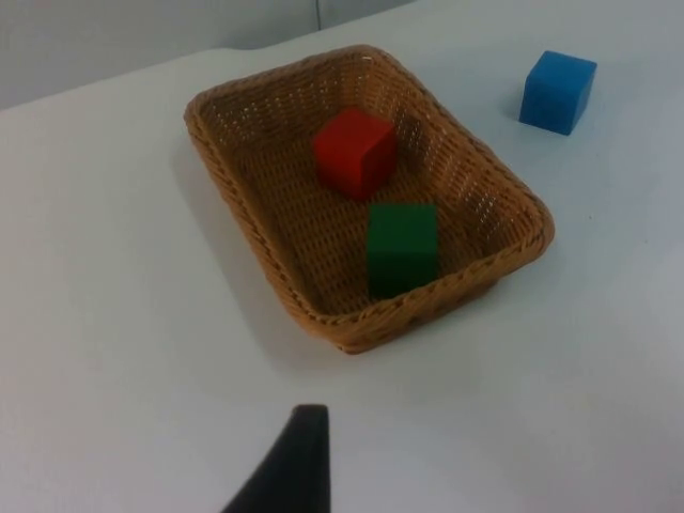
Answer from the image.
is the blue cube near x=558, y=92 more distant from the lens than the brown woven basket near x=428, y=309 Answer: Yes
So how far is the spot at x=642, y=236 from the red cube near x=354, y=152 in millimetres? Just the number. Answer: 239
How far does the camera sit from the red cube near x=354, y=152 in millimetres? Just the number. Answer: 516
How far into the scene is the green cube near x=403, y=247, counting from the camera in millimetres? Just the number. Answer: 444
